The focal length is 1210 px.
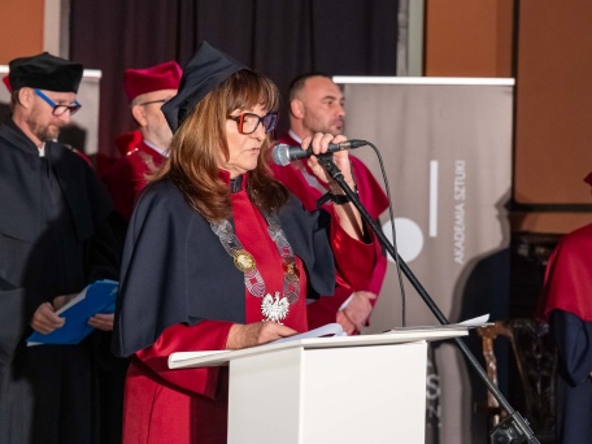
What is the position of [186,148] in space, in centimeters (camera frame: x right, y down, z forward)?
(-25, -17, 279)

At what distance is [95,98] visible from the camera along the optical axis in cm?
589

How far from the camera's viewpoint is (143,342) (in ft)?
8.58

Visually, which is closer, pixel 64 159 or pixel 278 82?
pixel 64 159

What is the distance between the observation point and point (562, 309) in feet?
16.9

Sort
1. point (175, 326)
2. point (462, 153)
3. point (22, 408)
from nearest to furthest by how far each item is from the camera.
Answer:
point (175, 326) < point (22, 408) < point (462, 153)

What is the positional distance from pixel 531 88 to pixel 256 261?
181 inches

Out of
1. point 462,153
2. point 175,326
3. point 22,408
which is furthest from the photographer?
point 462,153

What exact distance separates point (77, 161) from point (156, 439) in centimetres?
216

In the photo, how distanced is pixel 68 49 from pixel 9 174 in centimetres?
252

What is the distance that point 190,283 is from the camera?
2691mm

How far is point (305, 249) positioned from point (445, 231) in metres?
3.24

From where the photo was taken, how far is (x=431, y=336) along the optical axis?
2.34m

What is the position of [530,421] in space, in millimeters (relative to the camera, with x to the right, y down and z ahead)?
(1200, 1020, 6179)

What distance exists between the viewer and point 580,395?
16.7 feet

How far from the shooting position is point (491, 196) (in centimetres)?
608

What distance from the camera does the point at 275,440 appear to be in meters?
2.23

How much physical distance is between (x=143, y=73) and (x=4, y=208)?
46.3 inches

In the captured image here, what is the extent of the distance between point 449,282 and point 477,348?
1.19ft

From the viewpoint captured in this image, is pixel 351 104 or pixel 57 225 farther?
pixel 351 104

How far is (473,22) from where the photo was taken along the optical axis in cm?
706

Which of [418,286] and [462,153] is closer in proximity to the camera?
[418,286]

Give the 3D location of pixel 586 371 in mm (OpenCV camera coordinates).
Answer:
(1209, 625, 5027)
